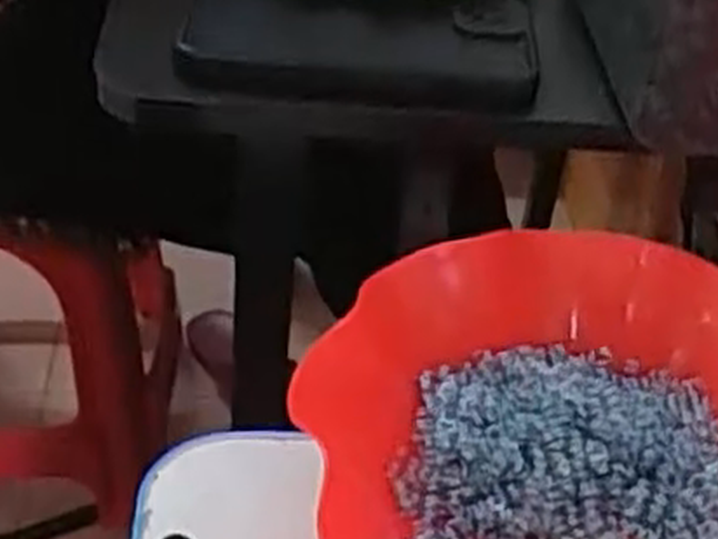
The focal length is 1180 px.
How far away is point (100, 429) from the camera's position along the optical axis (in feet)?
3.852

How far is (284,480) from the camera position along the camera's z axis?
48.9cm

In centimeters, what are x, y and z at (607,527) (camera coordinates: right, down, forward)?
(9.8, 10.2, 46.6)

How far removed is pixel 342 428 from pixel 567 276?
144 millimetres

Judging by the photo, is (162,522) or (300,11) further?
(300,11)

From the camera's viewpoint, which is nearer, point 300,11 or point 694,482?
point 694,482

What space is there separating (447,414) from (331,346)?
0.067 metres

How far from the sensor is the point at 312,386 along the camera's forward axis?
17.38 inches

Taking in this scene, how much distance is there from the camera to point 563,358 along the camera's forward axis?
51.1cm

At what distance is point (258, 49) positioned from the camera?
0.537m

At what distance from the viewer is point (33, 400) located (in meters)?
1.465

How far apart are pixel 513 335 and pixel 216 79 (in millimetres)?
175

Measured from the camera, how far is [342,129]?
539 mm

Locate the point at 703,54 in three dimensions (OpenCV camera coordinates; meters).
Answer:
(0.146, -0.091, 0.507)

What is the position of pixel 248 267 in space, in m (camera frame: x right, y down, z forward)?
(-0.102, -0.001, 1.078)

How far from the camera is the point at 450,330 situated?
0.525 meters

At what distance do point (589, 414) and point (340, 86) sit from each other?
0.594 feet

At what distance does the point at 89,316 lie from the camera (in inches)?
44.10

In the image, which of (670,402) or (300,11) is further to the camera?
(300,11)

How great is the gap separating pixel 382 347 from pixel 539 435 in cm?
7.3

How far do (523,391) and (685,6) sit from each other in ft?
0.591
